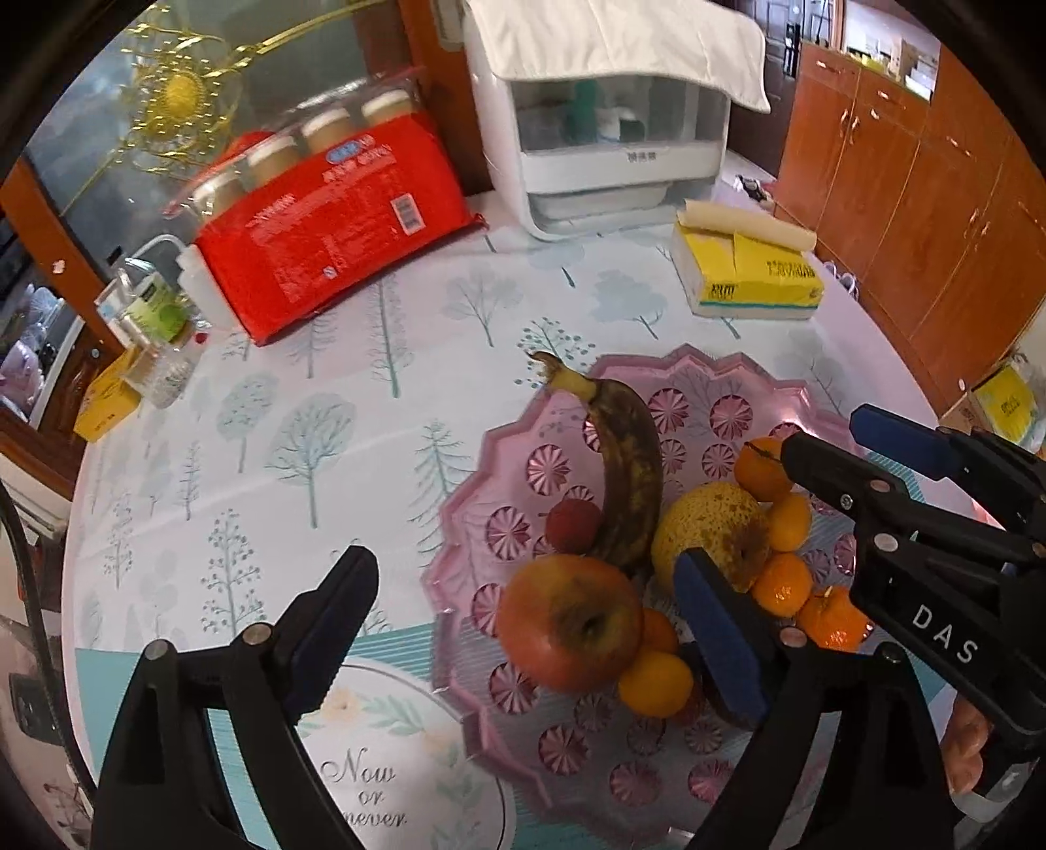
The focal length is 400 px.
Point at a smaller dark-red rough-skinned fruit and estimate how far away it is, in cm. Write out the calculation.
Position in the image: (572, 526)
Edges: (546, 522), (598, 530)
Apparent size = √((598 − 546)² + (530 − 522)²) = 53 px
Real size ≈ 2.9 cm
Distance = focal length × real size ÷ apparent size = 400 × 2.9 ÷ 53 = 21.9 cm
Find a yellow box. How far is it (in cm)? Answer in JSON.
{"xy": [735, 276], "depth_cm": 28.3}
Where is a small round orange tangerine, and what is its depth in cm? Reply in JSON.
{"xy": [655, 686], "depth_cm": 14.6}
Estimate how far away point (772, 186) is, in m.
1.601
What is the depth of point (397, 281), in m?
0.396
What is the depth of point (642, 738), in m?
0.164
